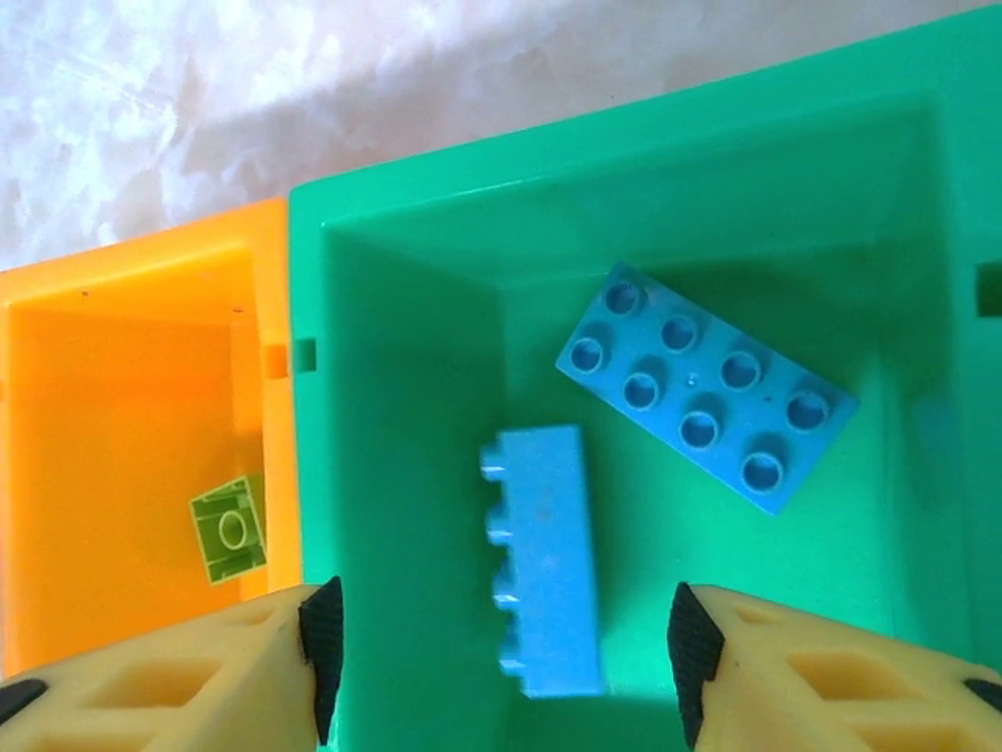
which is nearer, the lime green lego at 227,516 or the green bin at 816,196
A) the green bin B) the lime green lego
A
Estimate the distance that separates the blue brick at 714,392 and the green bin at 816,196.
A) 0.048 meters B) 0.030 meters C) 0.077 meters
A
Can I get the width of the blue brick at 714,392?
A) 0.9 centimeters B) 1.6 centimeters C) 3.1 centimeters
C
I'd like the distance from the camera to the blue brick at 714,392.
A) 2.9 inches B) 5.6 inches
B
